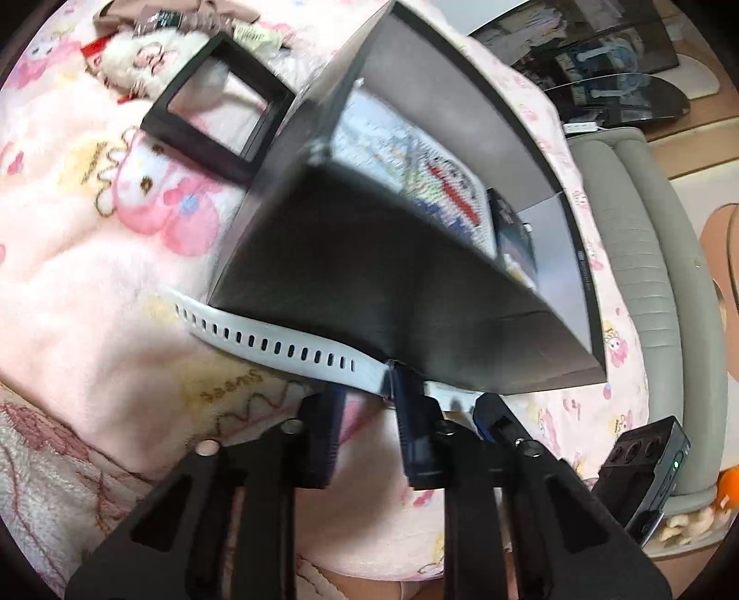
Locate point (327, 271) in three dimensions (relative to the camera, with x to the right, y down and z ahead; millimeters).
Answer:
(-12, -9, 80)

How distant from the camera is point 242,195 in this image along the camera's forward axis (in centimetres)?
13.2

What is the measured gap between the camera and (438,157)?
215 millimetres

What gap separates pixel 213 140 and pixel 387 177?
101 millimetres

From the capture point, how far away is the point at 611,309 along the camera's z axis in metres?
0.469

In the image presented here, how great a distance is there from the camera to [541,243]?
32.5 cm

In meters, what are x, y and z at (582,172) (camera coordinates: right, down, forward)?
(0.906, -0.544, 0.850)

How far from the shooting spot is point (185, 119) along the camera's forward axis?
113 mm

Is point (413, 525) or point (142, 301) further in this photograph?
point (413, 525)

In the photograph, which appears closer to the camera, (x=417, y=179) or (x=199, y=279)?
(x=199, y=279)

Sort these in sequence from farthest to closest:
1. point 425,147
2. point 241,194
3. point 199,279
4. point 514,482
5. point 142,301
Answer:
point 425,147 → point 241,194 → point 199,279 → point 142,301 → point 514,482

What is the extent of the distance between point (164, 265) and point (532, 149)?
0.362 metres

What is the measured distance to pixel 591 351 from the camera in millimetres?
237

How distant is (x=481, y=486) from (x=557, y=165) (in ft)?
2.885

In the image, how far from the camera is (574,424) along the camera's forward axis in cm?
33.0

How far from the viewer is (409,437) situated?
0.085 meters

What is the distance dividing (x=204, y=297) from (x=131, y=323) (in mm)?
36

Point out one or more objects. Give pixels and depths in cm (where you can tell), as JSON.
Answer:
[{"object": "printed card", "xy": [415, 175], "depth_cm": 17.8}, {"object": "pink cartoon blanket", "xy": [93, 231]}, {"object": "white perforated watch strap", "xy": [277, 344], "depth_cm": 11.0}, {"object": "black open box", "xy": [370, 277]}, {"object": "white plush toy", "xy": [143, 59]}]
